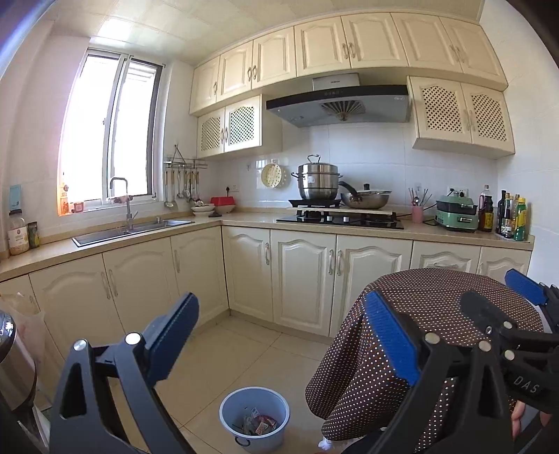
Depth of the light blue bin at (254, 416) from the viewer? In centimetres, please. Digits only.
63.3
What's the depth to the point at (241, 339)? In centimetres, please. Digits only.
136.0
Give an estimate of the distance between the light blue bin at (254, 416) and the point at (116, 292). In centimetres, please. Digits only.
87.2
